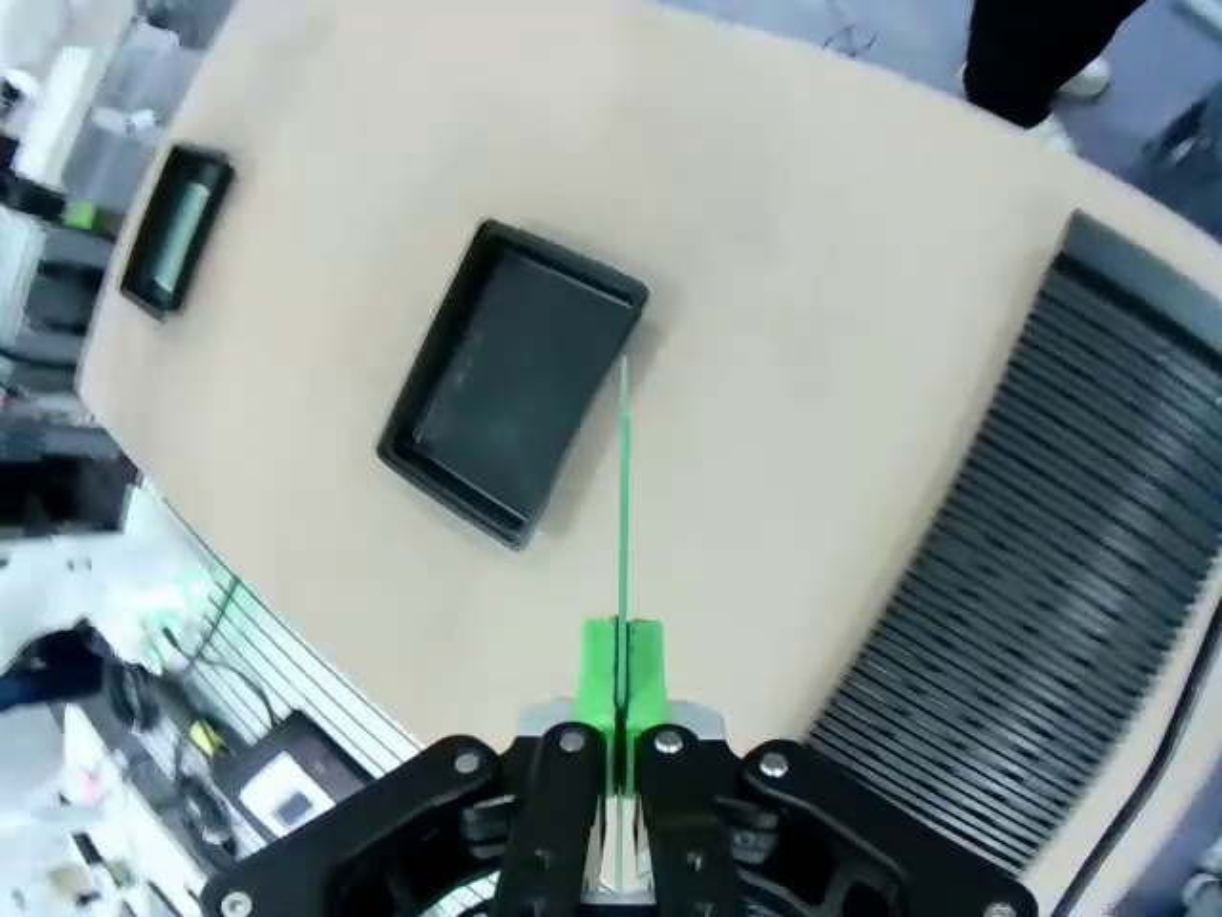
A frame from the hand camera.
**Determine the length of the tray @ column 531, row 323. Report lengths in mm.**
around 190 mm

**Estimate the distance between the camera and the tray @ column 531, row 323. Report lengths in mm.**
around 469 mm

